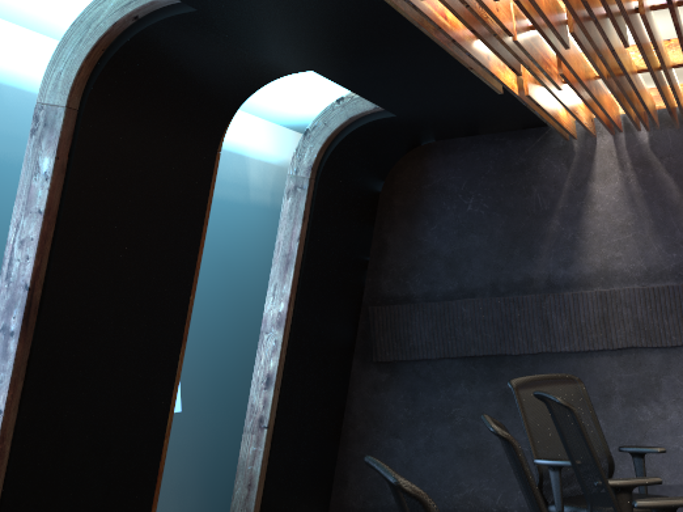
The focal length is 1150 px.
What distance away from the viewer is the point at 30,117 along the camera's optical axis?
7119 mm

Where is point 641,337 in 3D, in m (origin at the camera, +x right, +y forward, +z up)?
(2.27, 9.26, -0.58)

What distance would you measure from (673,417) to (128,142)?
16.9 feet

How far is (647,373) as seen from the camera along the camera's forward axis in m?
9.27

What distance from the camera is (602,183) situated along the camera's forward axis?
370 inches

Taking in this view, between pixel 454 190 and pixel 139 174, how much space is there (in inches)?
167

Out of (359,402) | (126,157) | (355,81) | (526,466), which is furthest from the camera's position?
(359,402)

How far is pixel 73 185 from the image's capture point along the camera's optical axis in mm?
5471

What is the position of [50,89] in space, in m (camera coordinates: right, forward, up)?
(-1.39, 5.36, 0.78)

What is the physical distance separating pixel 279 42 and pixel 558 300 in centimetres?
429

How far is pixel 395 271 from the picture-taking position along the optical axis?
9.93 metres

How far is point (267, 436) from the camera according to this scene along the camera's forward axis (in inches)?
335

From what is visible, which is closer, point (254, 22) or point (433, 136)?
point (254, 22)

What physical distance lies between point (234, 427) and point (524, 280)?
2.62 metres

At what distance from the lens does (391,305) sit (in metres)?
9.91

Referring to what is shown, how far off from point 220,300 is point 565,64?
13.3ft

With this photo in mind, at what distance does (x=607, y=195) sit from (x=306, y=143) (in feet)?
8.35

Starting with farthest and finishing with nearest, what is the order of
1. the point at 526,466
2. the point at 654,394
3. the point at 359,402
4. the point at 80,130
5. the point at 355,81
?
the point at 359,402 > the point at 654,394 > the point at 355,81 > the point at 80,130 > the point at 526,466

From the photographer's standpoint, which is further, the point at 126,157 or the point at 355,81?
the point at 355,81

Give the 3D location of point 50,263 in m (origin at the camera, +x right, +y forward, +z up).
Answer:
(-1.37, 5.43, -0.04)

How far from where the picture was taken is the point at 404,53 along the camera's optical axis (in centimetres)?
644

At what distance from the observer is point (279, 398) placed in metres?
8.58

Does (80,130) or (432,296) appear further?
(432,296)
